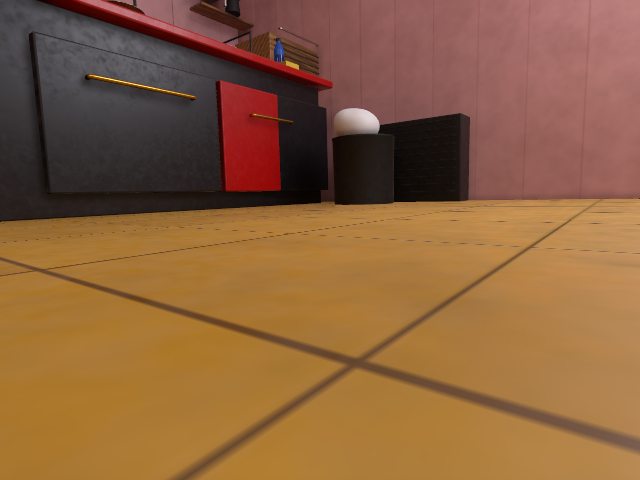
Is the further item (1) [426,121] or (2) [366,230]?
(1) [426,121]

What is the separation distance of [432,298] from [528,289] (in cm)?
7.7

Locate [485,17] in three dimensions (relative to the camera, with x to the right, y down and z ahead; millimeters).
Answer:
(1067, -1435, 2482)

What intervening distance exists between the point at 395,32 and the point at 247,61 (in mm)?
1252

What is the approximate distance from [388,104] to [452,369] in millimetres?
3047

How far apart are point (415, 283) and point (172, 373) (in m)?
0.202

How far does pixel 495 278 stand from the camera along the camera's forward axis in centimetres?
31.7

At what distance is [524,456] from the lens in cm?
10.6

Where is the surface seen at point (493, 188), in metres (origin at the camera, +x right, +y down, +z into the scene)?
(1.157, -0.343, 2.566)

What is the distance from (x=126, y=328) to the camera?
219mm

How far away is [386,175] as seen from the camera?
2364mm

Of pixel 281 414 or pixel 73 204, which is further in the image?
pixel 73 204

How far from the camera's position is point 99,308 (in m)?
0.260

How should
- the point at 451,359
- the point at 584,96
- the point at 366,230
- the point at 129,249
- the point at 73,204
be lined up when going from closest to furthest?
the point at 451,359 → the point at 129,249 → the point at 366,230 → the point at 73,204 → the point at 584,96

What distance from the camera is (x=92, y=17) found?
1.667 m

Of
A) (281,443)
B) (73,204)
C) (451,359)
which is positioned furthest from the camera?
(73,204)

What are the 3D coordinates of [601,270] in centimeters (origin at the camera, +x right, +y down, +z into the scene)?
(24.6, 2.7, 33.6)

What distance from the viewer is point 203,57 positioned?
2108 millimetres

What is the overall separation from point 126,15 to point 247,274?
185.4cm

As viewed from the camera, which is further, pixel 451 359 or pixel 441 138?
pixel 441 138

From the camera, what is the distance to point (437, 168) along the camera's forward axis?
2509 millimetres

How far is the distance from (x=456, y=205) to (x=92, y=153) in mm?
1652

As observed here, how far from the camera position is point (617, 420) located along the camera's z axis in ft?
0.396
